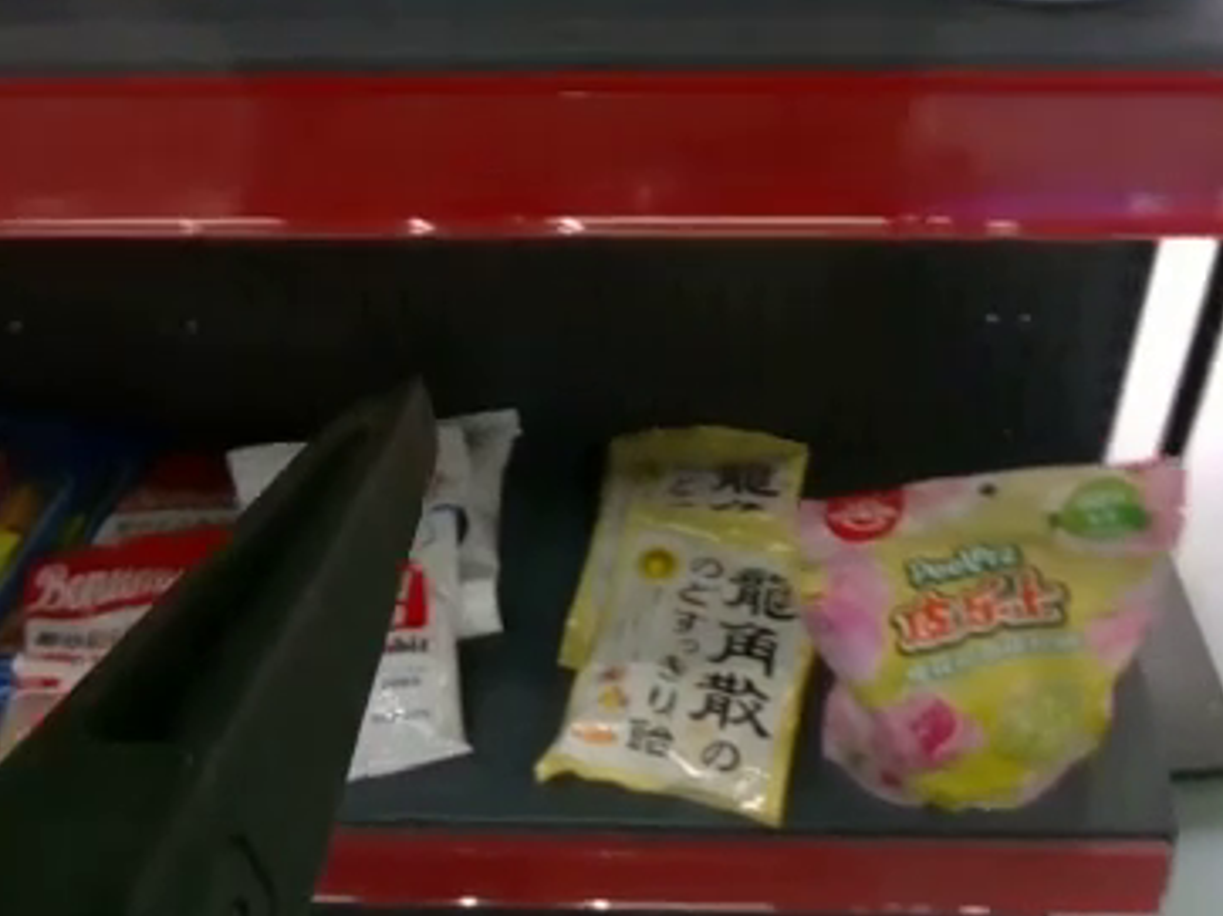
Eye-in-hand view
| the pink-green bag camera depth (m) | 0.520 |
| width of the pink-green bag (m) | 0.155 |
